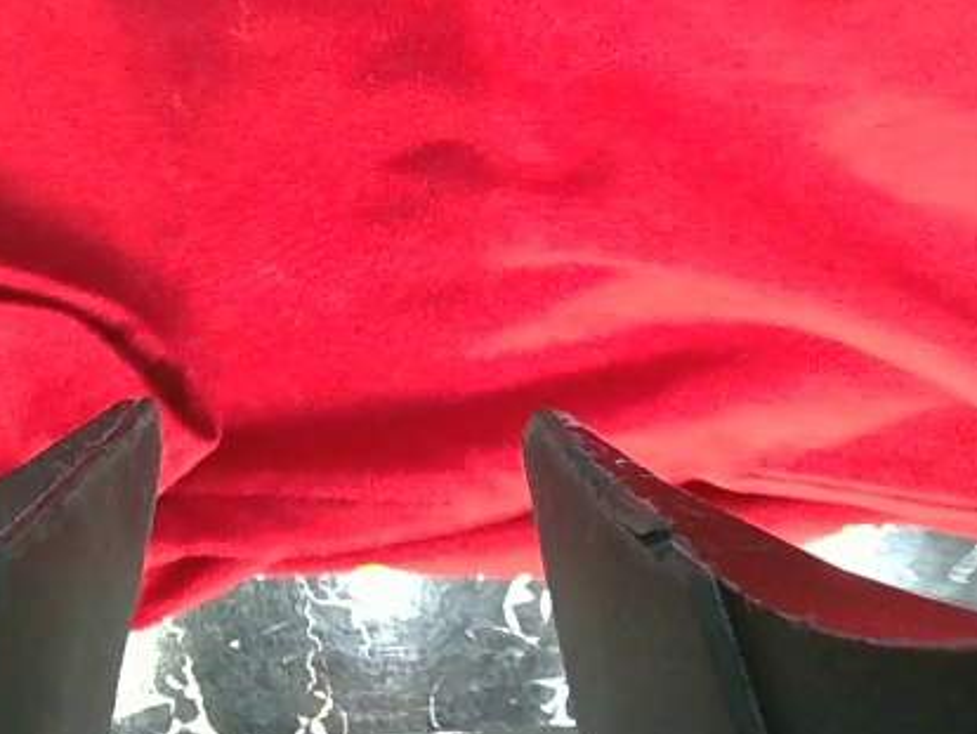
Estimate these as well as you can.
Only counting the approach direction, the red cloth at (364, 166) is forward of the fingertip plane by 1.9 in.
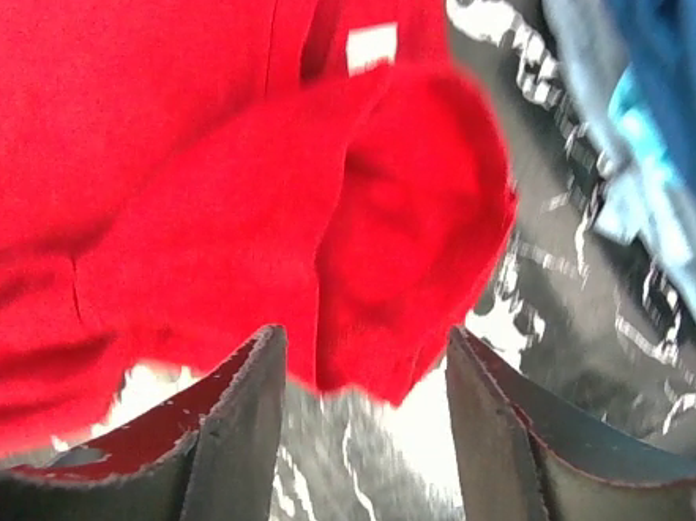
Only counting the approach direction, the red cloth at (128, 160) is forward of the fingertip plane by 5.4 in.
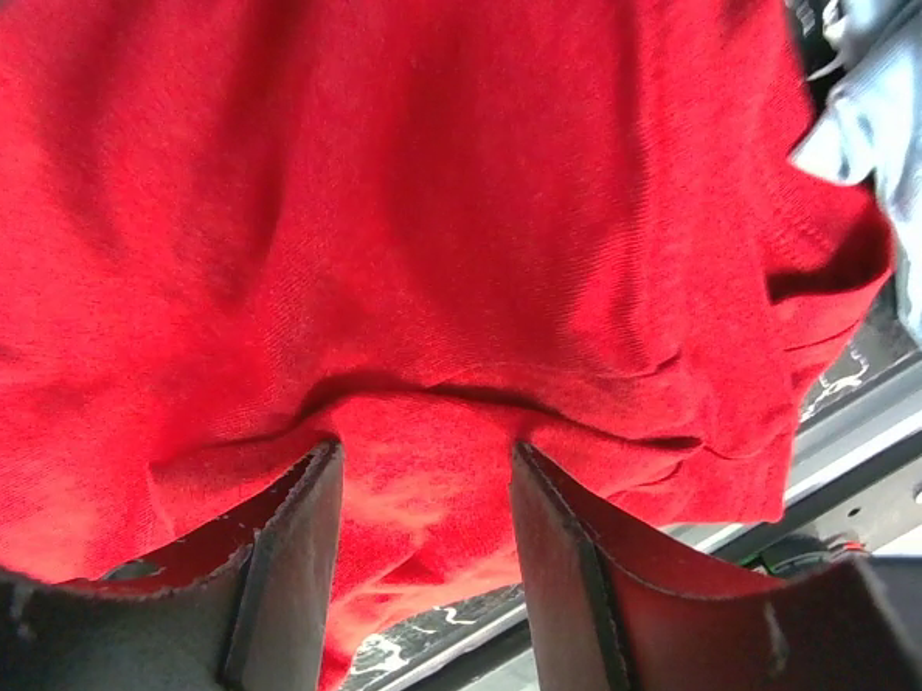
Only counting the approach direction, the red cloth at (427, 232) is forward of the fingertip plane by 0.7 in.
